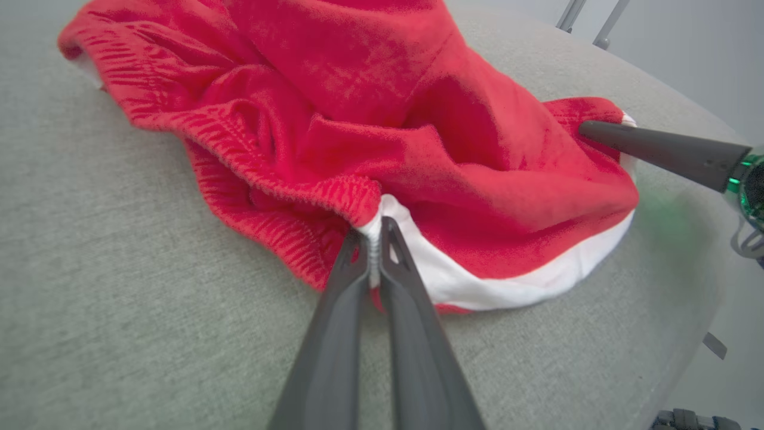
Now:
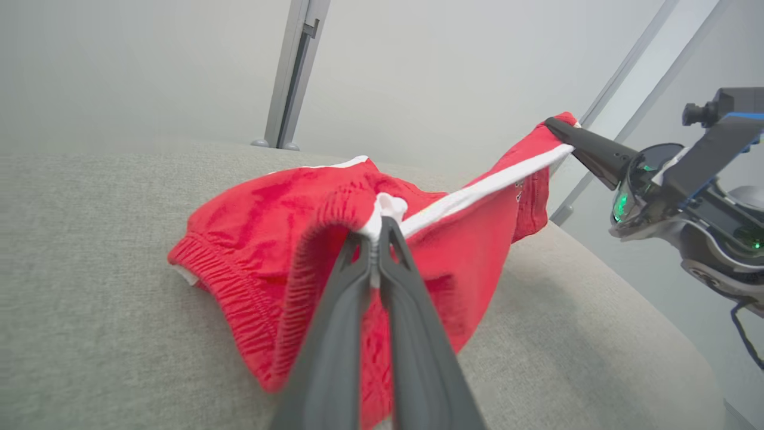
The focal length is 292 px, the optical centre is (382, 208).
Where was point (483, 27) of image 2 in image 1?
out of view
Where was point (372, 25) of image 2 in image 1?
out of view
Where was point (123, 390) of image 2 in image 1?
[108, 132]
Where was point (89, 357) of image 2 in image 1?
[74, 115]
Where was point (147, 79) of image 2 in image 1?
out of view
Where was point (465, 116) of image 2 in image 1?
out of view
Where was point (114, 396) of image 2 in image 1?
[100, 136]
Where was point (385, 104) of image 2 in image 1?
out of view
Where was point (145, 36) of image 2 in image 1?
out of view
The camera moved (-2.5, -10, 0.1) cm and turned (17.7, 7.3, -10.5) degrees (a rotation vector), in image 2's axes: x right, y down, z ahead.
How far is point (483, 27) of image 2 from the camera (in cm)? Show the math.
Match in image 1: out of view, so can't triangulate
Depth by eye ~ 67.7 cm
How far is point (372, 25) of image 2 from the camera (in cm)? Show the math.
Match in image 1: out of view, so can't triangulate
Depth by eye ~ 58.0 cm
